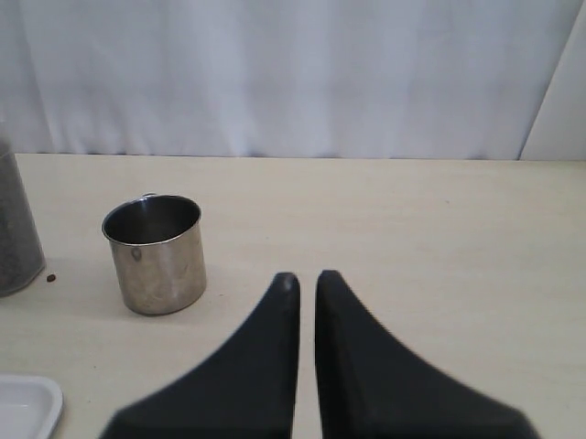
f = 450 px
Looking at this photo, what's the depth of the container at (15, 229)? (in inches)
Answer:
16.2 in.
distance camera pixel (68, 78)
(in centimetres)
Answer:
65.7 cm.
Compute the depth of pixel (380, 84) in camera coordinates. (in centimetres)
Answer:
63.8 cm.
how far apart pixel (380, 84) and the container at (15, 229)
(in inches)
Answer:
18.8 in.
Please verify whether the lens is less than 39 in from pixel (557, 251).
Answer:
Yes.
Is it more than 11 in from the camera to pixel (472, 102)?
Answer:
Yes.
